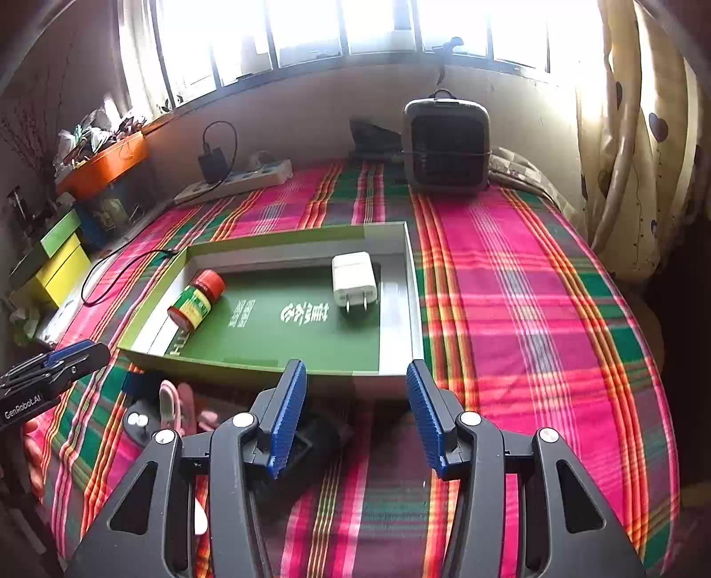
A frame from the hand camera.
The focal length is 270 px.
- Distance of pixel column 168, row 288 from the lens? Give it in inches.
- About 9.3 in.
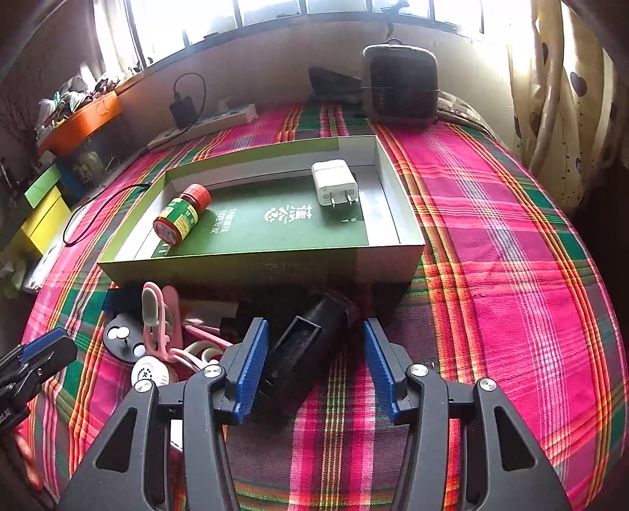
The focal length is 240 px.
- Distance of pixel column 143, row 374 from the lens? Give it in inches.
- About 4.1 in.
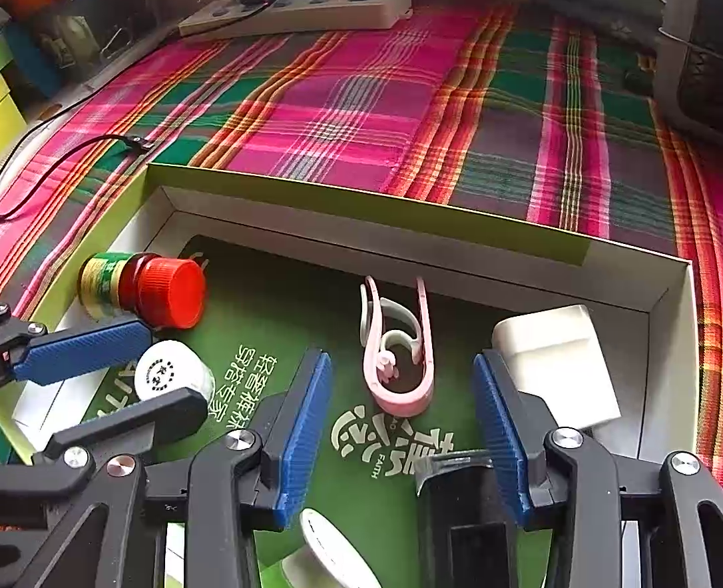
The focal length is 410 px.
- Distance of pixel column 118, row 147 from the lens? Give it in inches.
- About 10.5 in.
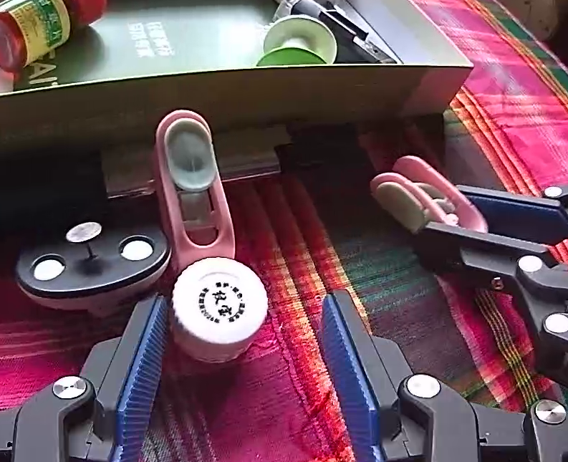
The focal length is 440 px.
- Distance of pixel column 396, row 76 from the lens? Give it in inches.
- About 7.1 in.
